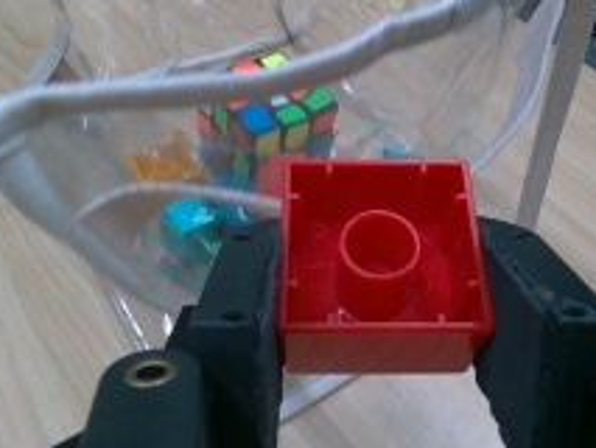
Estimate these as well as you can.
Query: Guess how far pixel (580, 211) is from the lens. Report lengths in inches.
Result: I'd estimate 14.3 in.
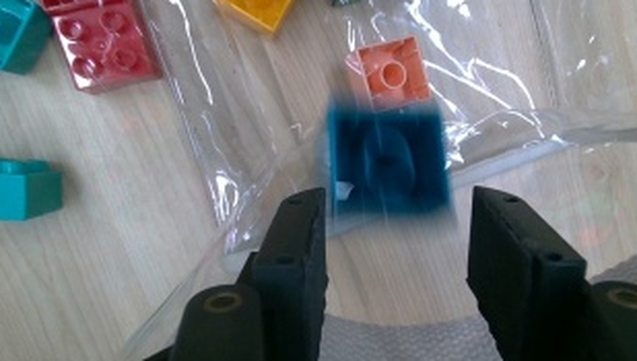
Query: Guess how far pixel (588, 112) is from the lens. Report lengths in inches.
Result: I'd estimate 9.7 in.
